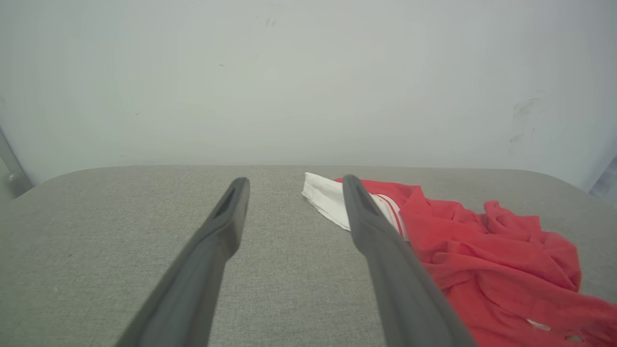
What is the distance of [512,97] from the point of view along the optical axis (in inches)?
25.17

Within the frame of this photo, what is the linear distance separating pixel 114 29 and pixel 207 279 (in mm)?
631

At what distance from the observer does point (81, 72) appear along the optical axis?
0.494m

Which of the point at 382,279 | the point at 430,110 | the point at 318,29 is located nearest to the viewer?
the point at 382,279

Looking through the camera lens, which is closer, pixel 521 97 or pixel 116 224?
pixel 116 224

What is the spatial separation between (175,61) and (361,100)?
0.439m

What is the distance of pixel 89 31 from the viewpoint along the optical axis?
462 mm

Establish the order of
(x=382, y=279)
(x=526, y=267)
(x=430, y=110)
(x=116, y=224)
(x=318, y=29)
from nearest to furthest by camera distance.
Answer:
(x=382, y=279) < (x=526, y=267) < (x=116, y=224) < (x=318, y=29) < (x=430, y=110)

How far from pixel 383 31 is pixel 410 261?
590mm

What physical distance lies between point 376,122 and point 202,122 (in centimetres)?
44.5

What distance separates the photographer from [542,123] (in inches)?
27.16

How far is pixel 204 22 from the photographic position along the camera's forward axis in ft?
1.580

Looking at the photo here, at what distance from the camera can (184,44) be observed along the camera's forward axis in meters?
0.496

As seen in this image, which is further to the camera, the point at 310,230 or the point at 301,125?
the point at 301,125

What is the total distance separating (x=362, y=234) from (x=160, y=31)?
0.598 m

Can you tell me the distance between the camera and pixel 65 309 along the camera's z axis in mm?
193

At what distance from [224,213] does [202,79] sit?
0.542 metres

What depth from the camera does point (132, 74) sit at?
1.673 ft

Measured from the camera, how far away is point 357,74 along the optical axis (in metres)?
0.566

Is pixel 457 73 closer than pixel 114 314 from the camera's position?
No

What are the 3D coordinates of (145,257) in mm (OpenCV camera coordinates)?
(-173, 98, 247)

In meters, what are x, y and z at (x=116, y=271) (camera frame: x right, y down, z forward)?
(-0.192, 0.106, 0.230)

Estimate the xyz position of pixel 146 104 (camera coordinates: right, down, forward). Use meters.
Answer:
(-0.374, -0.145, 0.542)
